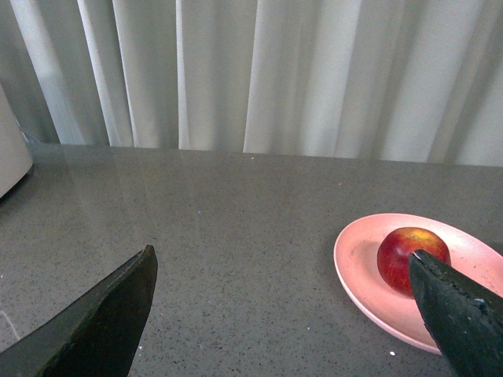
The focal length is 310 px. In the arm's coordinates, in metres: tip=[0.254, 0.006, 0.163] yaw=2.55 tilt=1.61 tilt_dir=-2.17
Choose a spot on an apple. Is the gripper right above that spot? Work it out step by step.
Apple: at (402, 241)
Spot straight below the gripper: below the picture
Offset right in the picture ≈ 0.174 m
Offset up in the picture ≈ 0.214 m
Picture right, in the arm's axes = (cos(yaw), sin(yaw)) = (cos(2.55), sin(2.55)) = (-0.830, 0.558)
Picture up, in the arm's axes = (-sin(yaw), cos(yaw)) = (-0.558, -0.830)
Move = offset right × picture right + offset up × picture up = 0.174 × (-0.830, 0.558) + 0.214 × (-0.558, -0.830) = (-0.264, -0.081) m
Target = tip + move = (0.254, 0.006) + (-0.264, -0.081) = (-0.010, -0.075) m
Length of the move = √((-0.264)² + (-0.081)²) = 0.276 m
Lined up (within 0.02 m)? 0.276 ≥ 0.02, so no
